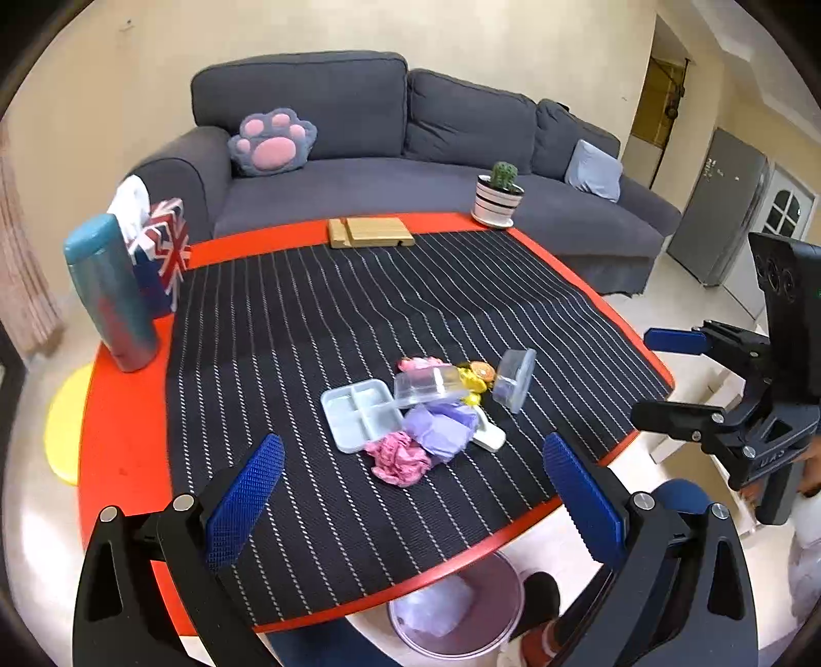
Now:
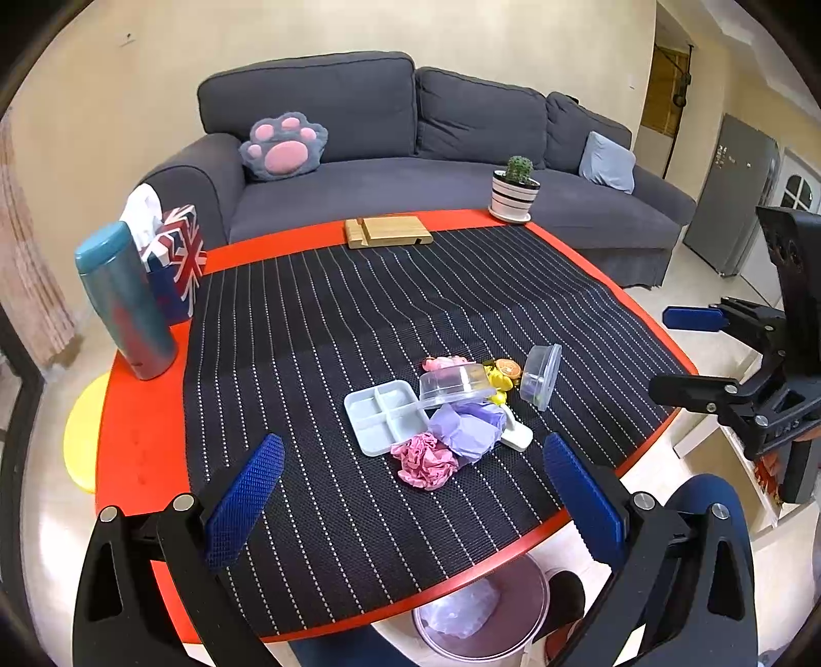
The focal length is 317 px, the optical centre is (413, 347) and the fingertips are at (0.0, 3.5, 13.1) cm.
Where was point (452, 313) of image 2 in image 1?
[430, 315]
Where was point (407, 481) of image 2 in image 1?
[381, 477]
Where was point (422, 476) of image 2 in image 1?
[395, 473]
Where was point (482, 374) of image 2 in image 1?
[456, 376]
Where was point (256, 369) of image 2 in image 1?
[236, 364]
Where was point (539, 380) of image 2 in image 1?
[512, 383]
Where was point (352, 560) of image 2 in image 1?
[328, 553]
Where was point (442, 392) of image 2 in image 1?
[416, 392]
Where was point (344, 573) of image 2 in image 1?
[320, 567]
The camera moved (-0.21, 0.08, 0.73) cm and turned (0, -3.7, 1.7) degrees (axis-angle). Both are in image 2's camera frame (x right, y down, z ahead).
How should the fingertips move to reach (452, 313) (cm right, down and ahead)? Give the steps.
In image 1: (430, 315)
Lens distortion: small
Corrected for the turn = (430, 315) rotated by (0, 3.7, -1.7) degrees = (450, 314)
Parallax in x = 450 - 452 = -2 px, too small to triangulate
Depth ≈ 33.5 cm
Right of the camera = (x - centre x) × depth / focal length = (452 - 413) × 33.5 / 317 = 4.1 cm
Down from the camera = (y - centre y) × depth / focal length = (313 - 347) × 33.5 / 317 = -3.6 cm
Offset = (right, down, depth) - fingertips = (4.1, -3.6, 33.5) - (0.0, 3.5, 13.1) = (4.1, -7.1, 20.4) cm
Between the fingers? no
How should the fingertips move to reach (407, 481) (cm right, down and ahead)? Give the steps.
In image 1: (381, 477)
Lens distortion: small
Corrected for the turn = (381, 477) rotated by (0, 3.7, -1.7) degrees = (405, 477)
Parallax in y = 477 - 481 = -4 px, too small to triangulate
Depth ≈ 20.6 cm
Right of the camera ≈ -0.4 cm
Down from the camera ≈ 9.3 cm
Offset = (right, down, depth) - fingertips = (-0.4, 9.3, 20.6) - (0.0, 3.5, 13.1) = (-0.4, 5.8, 7.5) cm
Between the fingers? no
